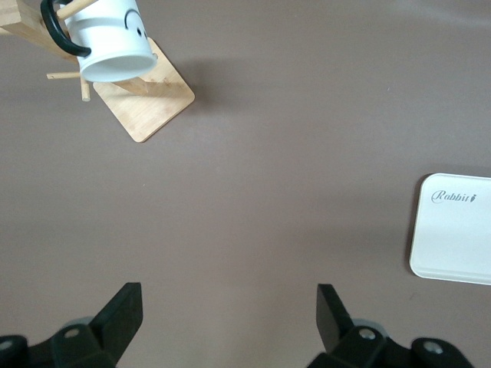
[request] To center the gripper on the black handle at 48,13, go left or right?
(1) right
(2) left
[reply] 2
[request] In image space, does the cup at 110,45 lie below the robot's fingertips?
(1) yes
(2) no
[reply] 2
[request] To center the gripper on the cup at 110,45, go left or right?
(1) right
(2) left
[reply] 2
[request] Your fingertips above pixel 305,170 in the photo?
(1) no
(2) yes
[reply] 1
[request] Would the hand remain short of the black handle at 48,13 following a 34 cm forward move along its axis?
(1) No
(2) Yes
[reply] 1
